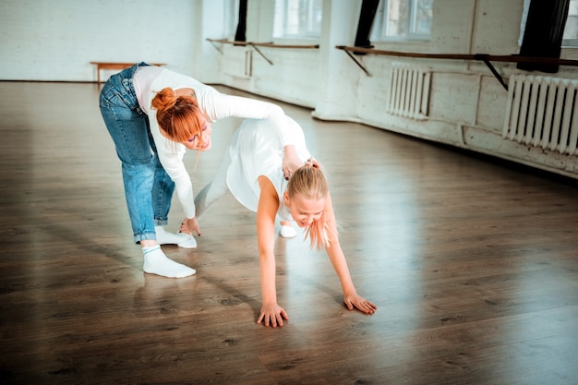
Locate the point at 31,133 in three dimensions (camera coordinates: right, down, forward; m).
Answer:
(-2.34, -0.54, 5.35)

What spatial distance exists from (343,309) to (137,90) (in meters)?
1.08

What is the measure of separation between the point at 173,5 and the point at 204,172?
8.37m

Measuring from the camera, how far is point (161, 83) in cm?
207

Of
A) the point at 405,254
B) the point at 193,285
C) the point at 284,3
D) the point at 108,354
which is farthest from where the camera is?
the point at 284,3

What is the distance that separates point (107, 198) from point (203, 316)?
1634 mm

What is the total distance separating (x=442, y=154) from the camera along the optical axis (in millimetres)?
5312

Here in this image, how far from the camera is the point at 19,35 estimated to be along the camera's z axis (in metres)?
10.7

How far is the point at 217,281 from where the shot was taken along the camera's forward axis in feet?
7.39

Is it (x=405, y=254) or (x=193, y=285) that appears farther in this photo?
(x=405, y=254)

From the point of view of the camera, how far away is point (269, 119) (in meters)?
2.00

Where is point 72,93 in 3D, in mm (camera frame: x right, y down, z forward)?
(-3365, -1536, 9117)

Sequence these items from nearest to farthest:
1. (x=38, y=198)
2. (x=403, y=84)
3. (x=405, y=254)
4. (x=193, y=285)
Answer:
(x=193, y=285) < (x=405, y=254) < (x=38, y=198) < (x=403, y=84)

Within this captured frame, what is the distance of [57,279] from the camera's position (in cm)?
219

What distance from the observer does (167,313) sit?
1.95m

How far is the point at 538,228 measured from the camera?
10.2ft

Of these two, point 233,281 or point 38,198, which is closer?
point 233,281

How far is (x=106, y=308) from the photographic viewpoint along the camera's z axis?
1.96 metres

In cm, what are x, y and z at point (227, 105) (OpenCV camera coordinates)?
(-20, -29, 194)

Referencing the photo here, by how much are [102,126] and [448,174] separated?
352 centimetres

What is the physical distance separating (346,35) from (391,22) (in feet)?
1.86

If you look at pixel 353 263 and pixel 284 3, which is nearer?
pixel 353 263

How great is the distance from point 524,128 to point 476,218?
1822 millimetres
